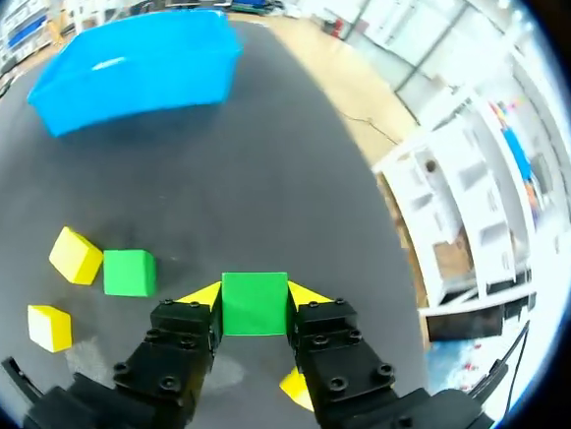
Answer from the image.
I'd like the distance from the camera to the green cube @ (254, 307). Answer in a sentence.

Its depth is about 104 mm.

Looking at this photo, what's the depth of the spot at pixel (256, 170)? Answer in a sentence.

It's 186 mm away.

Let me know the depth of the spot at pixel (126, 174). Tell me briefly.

Roughly 140 mm from the viewpoint.

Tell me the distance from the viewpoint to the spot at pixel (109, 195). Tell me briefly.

Roughly 128 mm.

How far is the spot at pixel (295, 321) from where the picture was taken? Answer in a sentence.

It's 87 mm away.

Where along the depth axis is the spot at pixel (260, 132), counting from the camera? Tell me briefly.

Looks like 204 mm.

